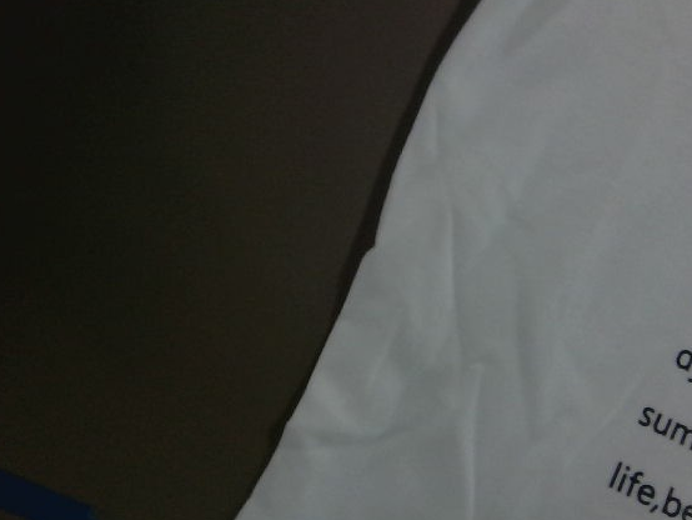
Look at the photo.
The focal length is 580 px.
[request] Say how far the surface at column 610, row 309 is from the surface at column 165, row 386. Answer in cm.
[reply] Estimated: 13.9 cm.
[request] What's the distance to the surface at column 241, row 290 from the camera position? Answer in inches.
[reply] The camera is 6.8 in from the surface at column 241, row 290.
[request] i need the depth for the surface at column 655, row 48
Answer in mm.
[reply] Approximately 188 mm.
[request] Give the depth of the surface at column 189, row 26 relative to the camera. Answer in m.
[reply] I'd say 0.173 m.
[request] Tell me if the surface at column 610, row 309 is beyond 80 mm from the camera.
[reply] yes
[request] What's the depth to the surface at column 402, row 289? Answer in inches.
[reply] About 7.0 in from the camera.
